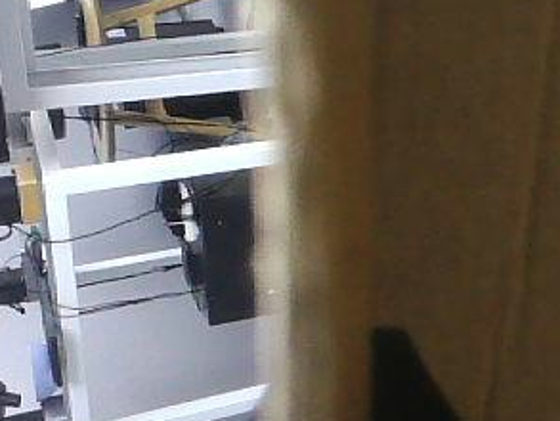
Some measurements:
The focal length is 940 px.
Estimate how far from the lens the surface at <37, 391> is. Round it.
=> 7 feet
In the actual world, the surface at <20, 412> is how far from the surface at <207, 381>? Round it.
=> 3 feet
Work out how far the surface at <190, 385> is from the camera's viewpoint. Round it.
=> 10 feet
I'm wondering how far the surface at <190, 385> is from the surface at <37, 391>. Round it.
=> 3 feet
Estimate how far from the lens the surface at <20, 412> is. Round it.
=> 7 feet
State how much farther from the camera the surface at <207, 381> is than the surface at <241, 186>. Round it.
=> 3 feet
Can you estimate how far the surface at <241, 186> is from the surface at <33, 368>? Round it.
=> 2 feet
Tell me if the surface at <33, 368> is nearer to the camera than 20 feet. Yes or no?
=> Yes
